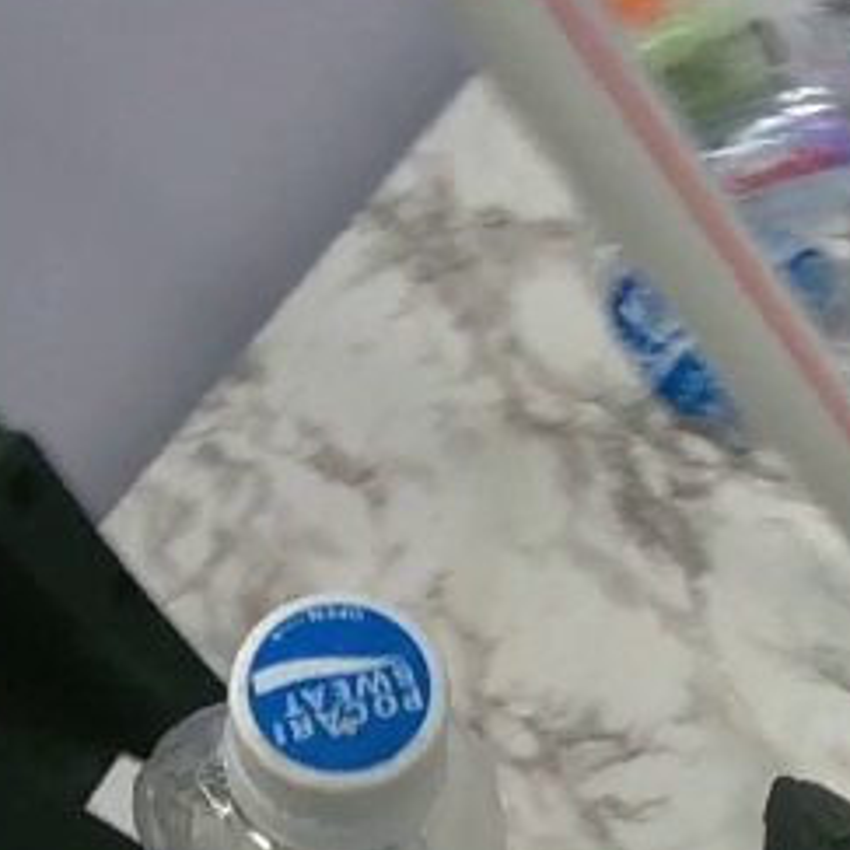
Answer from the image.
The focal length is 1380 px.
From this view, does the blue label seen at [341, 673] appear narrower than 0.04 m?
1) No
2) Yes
2
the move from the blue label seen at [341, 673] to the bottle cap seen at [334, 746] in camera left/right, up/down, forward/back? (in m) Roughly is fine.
Left 0.00 m, down 0.01 m, back 0.00 m.
